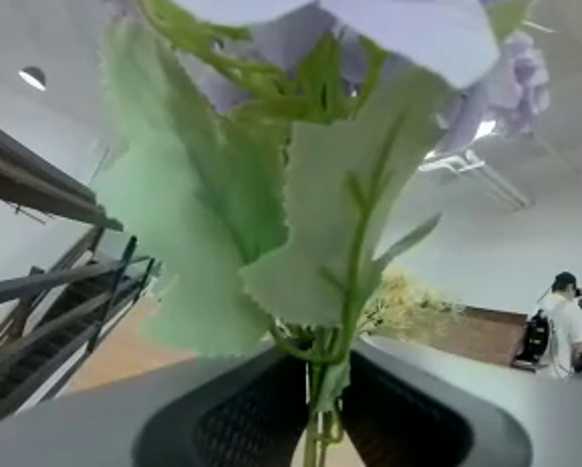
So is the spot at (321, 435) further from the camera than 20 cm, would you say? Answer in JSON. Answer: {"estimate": false}
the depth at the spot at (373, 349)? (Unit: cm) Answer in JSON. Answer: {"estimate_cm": 9.9}
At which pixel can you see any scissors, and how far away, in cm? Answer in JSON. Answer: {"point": null, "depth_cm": null}
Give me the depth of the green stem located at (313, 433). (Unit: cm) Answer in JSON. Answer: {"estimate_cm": 10.7}
